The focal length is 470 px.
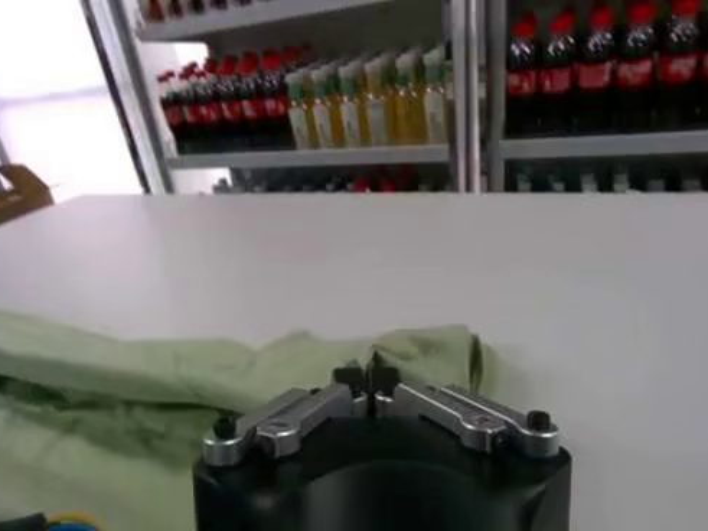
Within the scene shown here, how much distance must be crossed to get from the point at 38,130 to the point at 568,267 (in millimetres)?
2925

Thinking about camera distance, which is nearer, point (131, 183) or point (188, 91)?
point (188, 91)

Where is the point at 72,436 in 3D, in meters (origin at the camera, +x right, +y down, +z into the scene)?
(-0.183, 0.111, 0.303)

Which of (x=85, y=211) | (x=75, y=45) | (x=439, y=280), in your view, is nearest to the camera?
(x=439, y=280)

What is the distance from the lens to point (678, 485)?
225mm

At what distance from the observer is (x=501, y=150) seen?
105.8cm

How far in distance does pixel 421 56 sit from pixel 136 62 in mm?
1551

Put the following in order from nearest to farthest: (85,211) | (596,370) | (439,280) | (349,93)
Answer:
(596,370), (439,280), (85,211), (349,93)

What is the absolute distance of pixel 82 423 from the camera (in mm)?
312

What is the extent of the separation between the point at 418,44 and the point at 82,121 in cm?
186.7

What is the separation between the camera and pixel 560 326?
0.344m

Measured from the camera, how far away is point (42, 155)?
8.533 feet

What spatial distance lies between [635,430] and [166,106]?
4.731 feet

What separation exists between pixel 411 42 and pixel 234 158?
1.989 ft

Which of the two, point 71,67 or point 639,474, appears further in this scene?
point 71,67

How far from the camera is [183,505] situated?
0.265 m

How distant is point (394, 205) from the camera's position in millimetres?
605

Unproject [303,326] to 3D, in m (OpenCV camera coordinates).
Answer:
(-0.042, 0.050, 0.389)

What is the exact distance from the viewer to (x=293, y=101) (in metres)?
1.229

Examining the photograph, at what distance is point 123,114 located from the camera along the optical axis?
1335 mm

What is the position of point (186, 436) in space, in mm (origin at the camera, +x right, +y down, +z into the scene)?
(-103, 105, 290)

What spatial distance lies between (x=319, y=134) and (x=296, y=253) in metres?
0.785

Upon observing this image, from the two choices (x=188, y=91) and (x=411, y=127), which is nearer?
(x=411, y=127)
